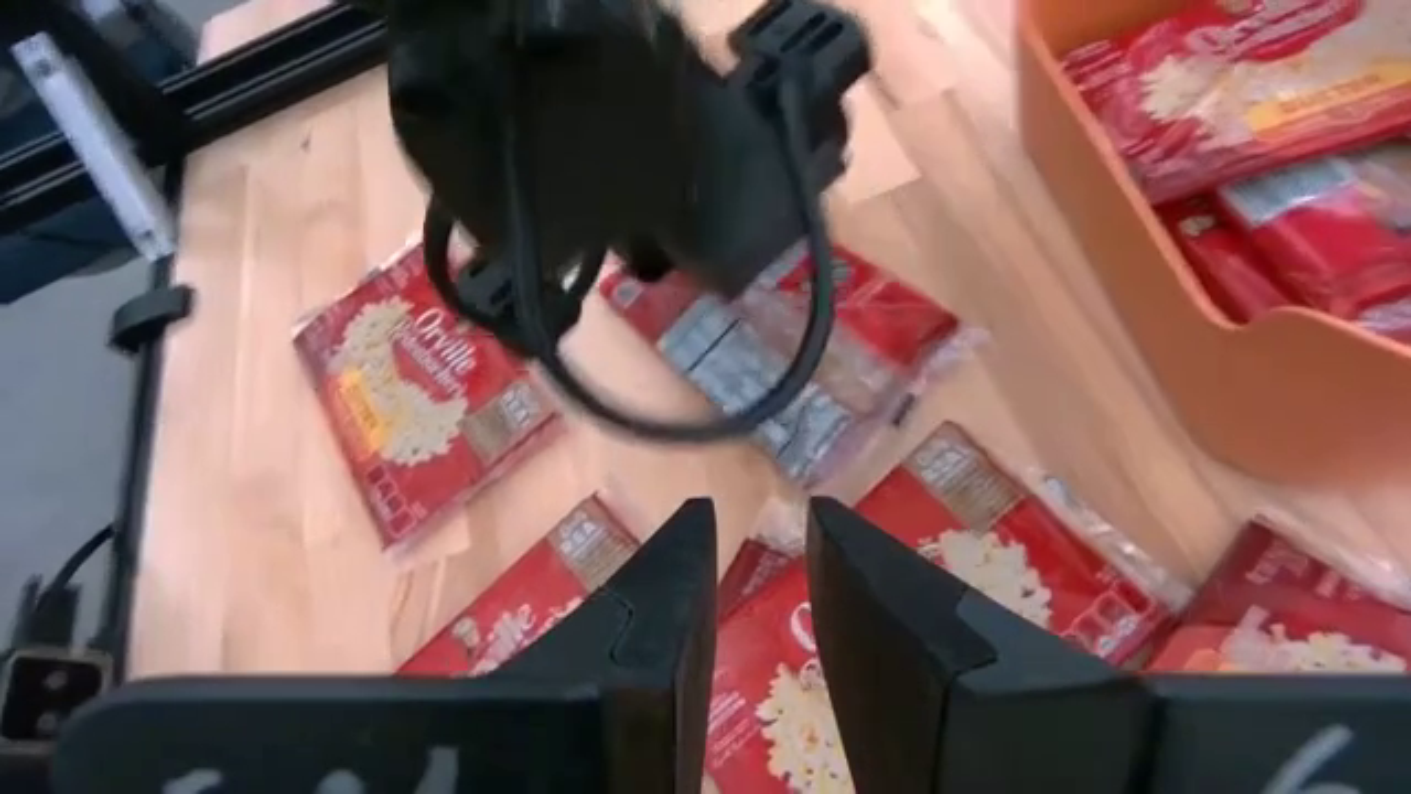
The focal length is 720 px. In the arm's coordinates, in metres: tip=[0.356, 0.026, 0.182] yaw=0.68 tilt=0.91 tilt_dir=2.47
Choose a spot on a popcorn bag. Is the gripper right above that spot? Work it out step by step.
Popcorn bag: pixel (437, 409)
Spot straight below the gripper: (862, 691)
Error right in the picture ≈ -0.197 m
Error up in the picture ≈ 0.139 m
Picture right, in the arm's axes = (cos(yaw), sin(yaw)) = (cos(0.68), sin(0.68)) = (0.778, 0.629)
Picture up, in the arm's axes = (-sin(yaw), cos(yaw)) = (-0.629, 0.778)
Move = error right × picture right + error up × picture up = -0.197 × (0.778, 0.629) + 0.139 × (-0.629, 0.778) = (-0.241, -0.016) m
Goal = tip + move = (0.356, 0.026) + (-0.241, -0.016) = (0.115, 0.010) m
Distance to move = √((-0.241)² + (-0.016)²) = 0.242 m
Lined up (within 0.02 m)? 0.242 ≥ 0.02, so no
